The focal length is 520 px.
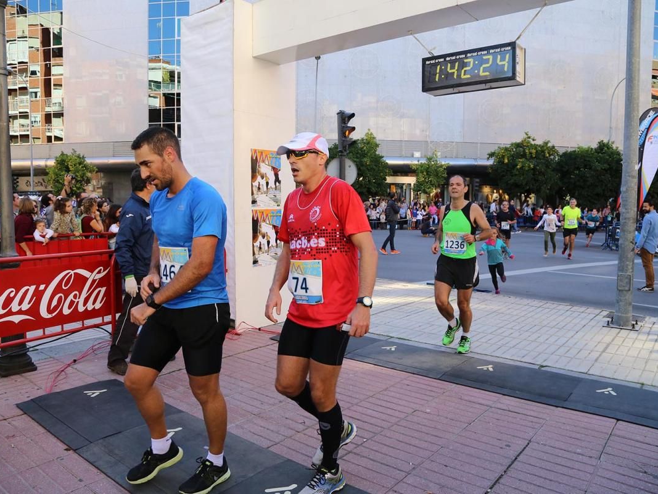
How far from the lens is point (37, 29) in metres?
47.7

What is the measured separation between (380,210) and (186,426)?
30.6 meters

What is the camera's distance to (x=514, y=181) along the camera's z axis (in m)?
39.7

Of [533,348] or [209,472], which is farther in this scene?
[533,348]

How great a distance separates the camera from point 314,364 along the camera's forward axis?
2.93m

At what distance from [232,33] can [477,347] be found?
197 inches

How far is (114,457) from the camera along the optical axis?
3.50 metres

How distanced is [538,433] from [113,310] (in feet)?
14.3

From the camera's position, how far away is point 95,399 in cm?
449

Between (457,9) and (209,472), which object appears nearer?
(209,472)

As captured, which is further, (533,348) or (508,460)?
(533,348)

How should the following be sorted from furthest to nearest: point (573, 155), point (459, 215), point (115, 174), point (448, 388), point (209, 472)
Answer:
point (115, 174) > point (573, 155) > point (459, 215) > point (448, 388) > point (209, 472)

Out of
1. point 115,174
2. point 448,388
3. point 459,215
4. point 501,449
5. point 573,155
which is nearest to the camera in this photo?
point 501,449

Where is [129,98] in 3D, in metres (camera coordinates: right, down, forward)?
(-17.70, -13.18, 46.14)

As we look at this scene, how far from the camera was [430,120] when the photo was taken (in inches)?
1848

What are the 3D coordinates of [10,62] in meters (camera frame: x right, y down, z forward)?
(-30.14, -17.41, 48.98)

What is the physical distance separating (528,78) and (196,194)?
49.3 m

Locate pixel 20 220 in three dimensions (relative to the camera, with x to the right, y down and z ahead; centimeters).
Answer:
(-543, -46, 911)

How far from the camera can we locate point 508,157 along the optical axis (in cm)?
4027

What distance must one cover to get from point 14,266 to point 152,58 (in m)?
46.4

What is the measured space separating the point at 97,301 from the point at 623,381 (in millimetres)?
5509

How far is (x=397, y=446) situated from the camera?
12.4ft

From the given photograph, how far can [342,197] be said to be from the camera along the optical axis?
117 inches
